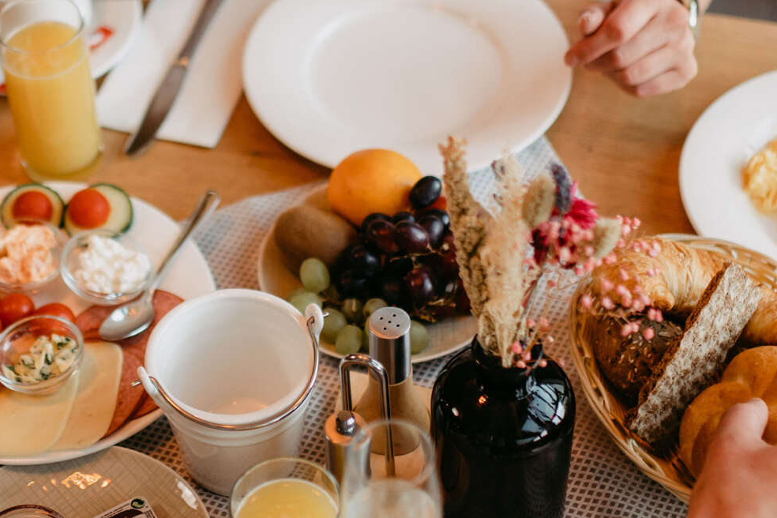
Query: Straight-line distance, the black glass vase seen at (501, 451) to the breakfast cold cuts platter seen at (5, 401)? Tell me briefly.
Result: About 34.4 cm.
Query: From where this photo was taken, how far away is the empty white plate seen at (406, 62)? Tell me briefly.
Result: It's 127.6 cm away.
